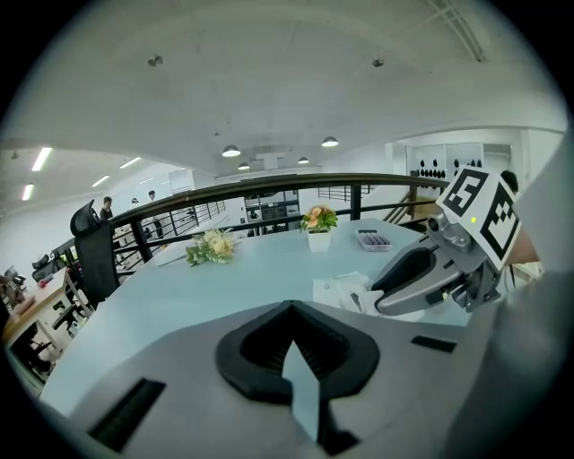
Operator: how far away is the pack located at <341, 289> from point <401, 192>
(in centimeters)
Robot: about 379 centimeters
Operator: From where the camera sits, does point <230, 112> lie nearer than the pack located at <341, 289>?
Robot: no
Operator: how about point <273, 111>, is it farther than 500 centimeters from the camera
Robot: no
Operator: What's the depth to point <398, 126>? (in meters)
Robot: about 2.32 meters
